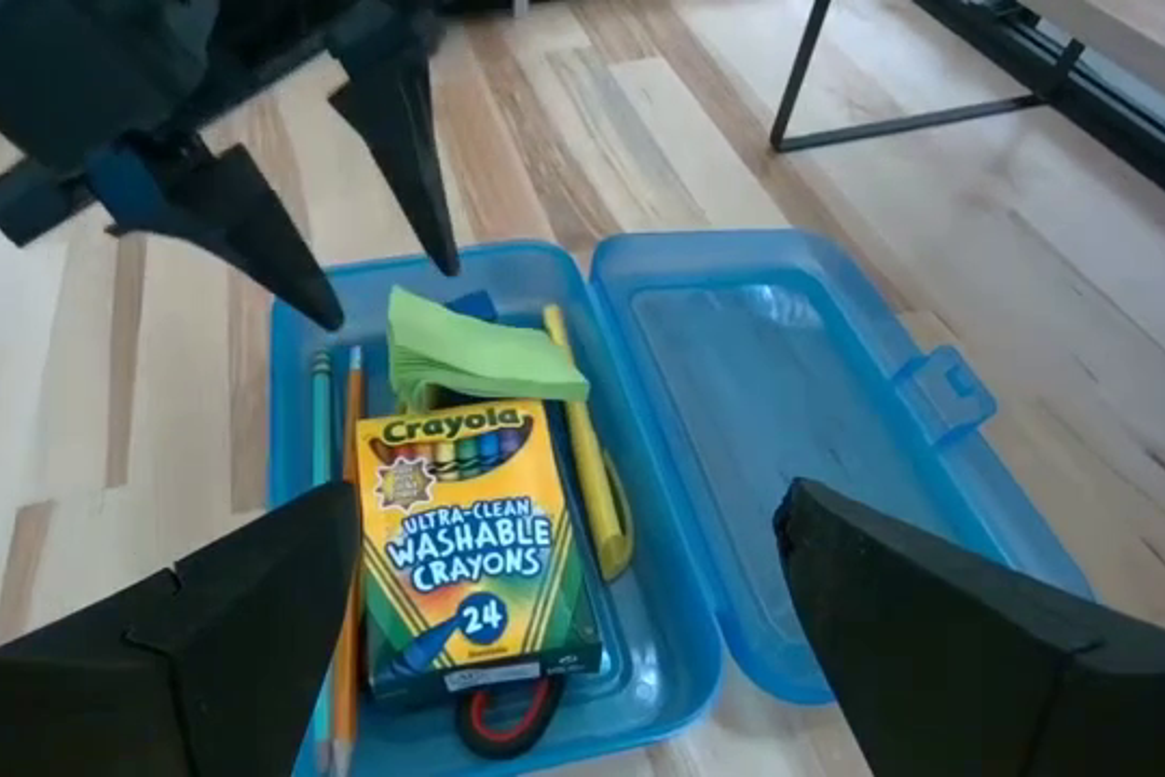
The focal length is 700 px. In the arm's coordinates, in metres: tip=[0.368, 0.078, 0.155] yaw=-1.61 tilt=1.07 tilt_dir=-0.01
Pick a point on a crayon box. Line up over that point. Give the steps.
Crayon box: at (471, 538)
Spot straight below the gripper: (561, 753)
Gap right in the picture: about -0.028 m
Gap up in the picture: about 0.059 m
Picture right, in the arm's axes = (cos(yaw), sin(yaw)) = (cos(-1.61), sin(-1.61)) = (-0.039, -0.999)
Picture up, in the arm's axes = (-sin(yaw), cos(yaw)) = (0.999, -0.039)
Move = gap right * picture right + gap up * picture up = -0.028 * (-0.039, -0.999) + 0.059 * (0.999, -0.039) = (0.060, 0.026) m
New position = tip + move = (0.368, 0.078) + (0.060, 0.026) = (0.428, 0.104) m
Length of the move = sqrt(0.060^2 + 0.026^2) = 0.065 m
Already lined up (within 0.02 m)? 0.065 >= 0.02, so no
